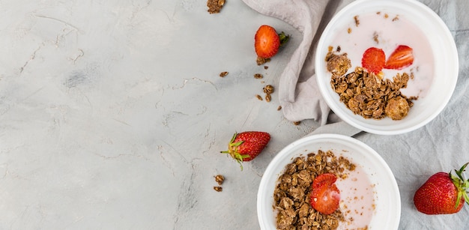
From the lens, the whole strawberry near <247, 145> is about 0.669 metres away.
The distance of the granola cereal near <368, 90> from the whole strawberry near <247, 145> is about 0.118 metres.
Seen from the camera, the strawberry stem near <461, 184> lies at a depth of 0.649 metres.
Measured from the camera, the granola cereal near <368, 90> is 0.652 metres away.
